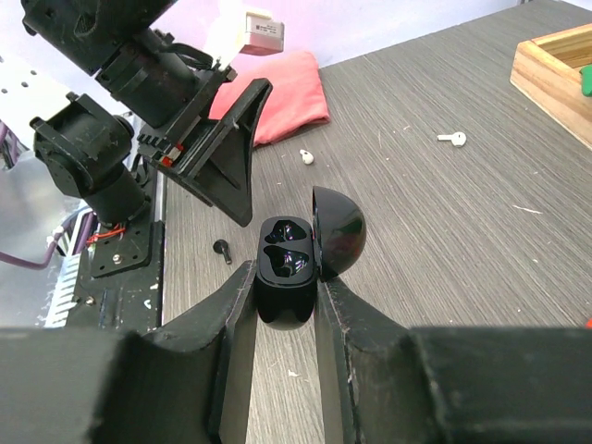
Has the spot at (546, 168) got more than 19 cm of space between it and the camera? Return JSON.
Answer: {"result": true}
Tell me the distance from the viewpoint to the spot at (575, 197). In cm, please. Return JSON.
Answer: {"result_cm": 34.4}
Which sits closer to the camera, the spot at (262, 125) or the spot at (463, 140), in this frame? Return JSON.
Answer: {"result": "spot at (463, 140)"}
